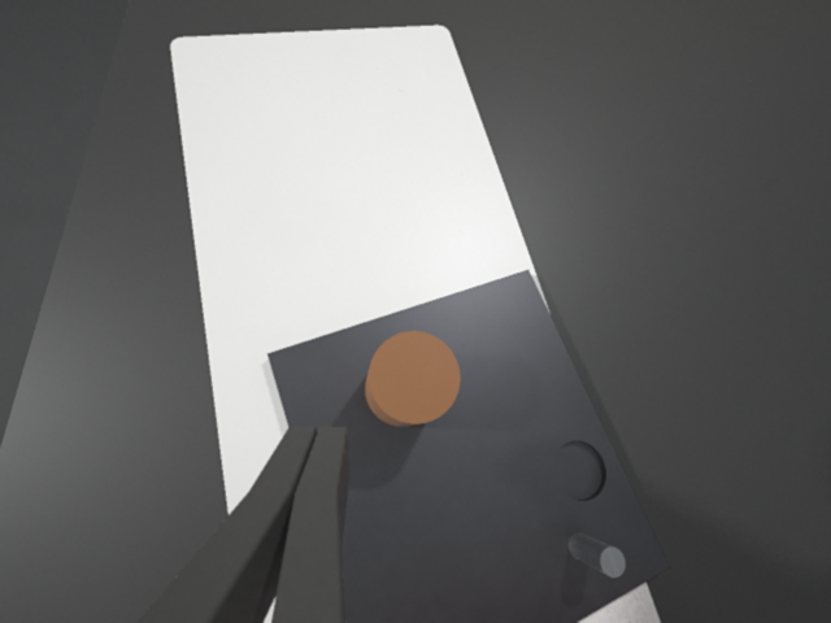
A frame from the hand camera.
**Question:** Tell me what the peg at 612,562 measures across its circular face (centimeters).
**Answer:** 1.2

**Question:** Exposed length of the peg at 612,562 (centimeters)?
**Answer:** 2.8

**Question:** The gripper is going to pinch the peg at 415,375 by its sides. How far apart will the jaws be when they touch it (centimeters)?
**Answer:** 4.1

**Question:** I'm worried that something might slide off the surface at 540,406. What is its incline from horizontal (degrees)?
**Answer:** 0

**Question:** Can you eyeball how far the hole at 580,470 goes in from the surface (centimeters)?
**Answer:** 0.4

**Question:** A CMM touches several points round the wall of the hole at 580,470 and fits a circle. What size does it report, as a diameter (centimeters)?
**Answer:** 3.1

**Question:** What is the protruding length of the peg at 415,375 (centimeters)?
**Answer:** 4.7

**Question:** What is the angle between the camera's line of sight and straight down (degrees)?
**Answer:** 19

